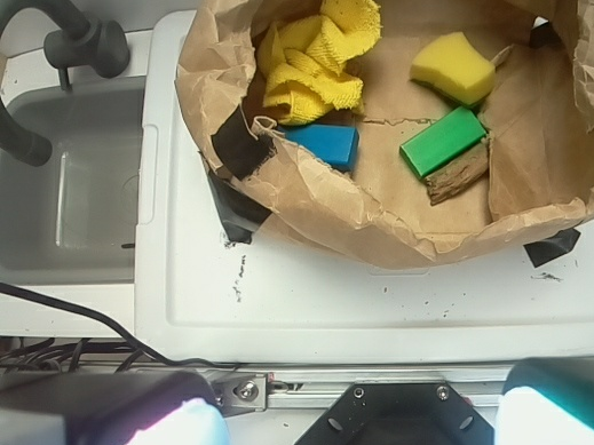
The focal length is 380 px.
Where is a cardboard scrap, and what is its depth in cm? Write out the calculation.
Position in the image: (454, 177)
Endpoints: (428, 195), (488, 154)
Size in pixels = √((488 - 428)² + (195 - 154)²) = 73 px
True size ≈ 5.5 cm
Depth = focal length · true size / size in pixels = 380 · 5.5 / 73 = 28.6 cm
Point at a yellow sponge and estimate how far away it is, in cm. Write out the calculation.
Position in the image: (452, 69)
Endpoints: (426, 46), (482, 100)
Size in pixels = √((482 - 426)² + (100 - 46)²) = 78 px
True size ≈ 6.0 cm
Depth = focal length · true size / size in pixels = 380 · 6.0 / 78 = 29.2 cm
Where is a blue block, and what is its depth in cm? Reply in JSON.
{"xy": [325, 144], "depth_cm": 27.6}
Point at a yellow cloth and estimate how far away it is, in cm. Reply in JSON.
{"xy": [308, 53], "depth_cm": 28.4}
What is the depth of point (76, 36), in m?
0.289
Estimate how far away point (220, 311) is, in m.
0.296
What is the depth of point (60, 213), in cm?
37.0
